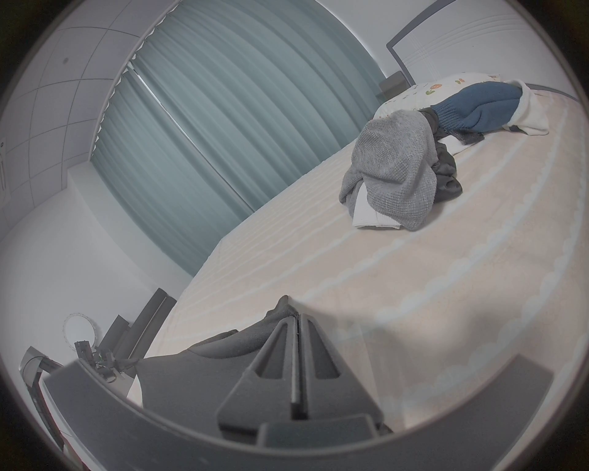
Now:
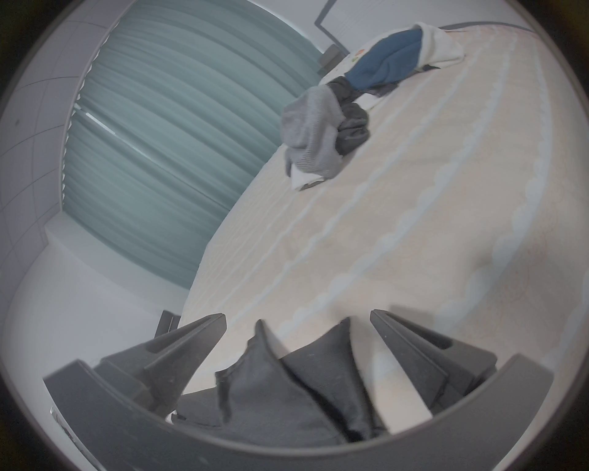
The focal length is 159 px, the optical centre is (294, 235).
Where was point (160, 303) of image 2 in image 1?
[159, 281]
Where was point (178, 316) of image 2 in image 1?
[172, 299]
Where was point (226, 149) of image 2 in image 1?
[267, 150]
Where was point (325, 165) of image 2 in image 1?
[416, 215]
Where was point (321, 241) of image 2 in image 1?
[396, 323]
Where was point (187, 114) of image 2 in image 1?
[237, 104]
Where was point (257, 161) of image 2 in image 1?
[295, 171]
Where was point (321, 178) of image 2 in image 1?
[397, 226]
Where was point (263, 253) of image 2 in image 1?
[298, 295]
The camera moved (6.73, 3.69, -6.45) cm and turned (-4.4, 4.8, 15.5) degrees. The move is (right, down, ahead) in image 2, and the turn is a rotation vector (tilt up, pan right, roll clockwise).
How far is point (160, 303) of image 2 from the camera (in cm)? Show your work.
In image 1: (159, 281)
Lens distortion: too large to triangulate
Estimated depth ≈ 168.1 cm
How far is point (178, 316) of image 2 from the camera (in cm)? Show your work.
In image 1: (172, 299)
Lens distortion: too large to triangulate
Estimated depth ≈ 172.9 cm
